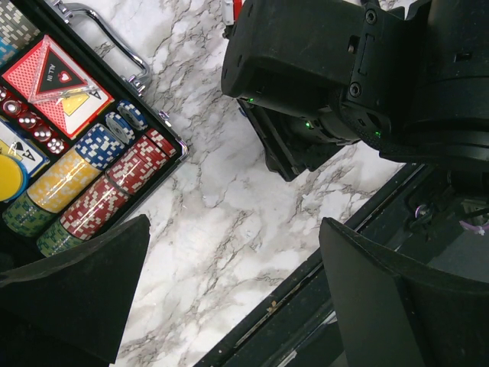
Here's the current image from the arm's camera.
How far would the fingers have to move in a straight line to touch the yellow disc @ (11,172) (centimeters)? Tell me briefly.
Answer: About 29.3 cm straight-line.
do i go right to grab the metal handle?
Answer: No
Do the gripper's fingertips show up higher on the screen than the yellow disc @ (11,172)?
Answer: No.
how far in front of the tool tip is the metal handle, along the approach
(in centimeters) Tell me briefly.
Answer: Close to 26.2 cm.
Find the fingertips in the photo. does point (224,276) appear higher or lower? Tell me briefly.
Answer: In the photo, point (224,276) appears lower than the fingertips.
